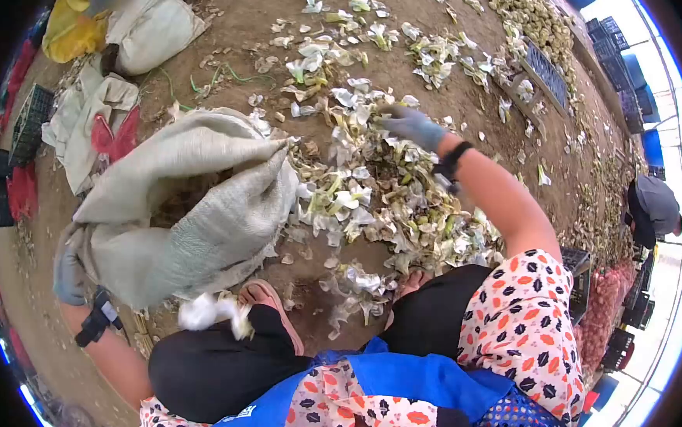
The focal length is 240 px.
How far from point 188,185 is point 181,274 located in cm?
19.7

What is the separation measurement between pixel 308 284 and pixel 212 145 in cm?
43.0

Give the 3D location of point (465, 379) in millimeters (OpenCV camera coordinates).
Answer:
(104, 140, 144)

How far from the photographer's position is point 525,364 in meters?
0.112

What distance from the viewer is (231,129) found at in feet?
1.291

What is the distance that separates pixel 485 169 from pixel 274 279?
542 millimetres

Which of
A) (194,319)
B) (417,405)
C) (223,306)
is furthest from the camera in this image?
(223,306)

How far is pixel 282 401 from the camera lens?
0.164m

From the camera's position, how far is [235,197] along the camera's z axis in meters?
0.330

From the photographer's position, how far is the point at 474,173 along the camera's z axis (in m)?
0.329

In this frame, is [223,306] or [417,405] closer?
[417,405]

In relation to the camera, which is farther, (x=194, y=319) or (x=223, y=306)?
(x=223, y=306)

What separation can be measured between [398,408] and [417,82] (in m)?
0.785

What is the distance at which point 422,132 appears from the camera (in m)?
0.391

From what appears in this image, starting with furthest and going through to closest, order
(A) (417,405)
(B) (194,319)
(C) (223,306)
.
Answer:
(C) (223,306) → (B) (194,319) → (A) (417,405)

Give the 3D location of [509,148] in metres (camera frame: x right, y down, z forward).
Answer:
(0.623, -0.243, 0.697)

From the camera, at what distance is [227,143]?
0.309 meters

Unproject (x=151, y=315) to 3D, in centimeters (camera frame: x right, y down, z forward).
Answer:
(-64.9, 34.7, 56.7)

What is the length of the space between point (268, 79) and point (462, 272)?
679 mm

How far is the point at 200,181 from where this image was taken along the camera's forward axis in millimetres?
430

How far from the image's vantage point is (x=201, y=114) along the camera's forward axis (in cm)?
37.4

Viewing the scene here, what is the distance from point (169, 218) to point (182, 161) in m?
0.177
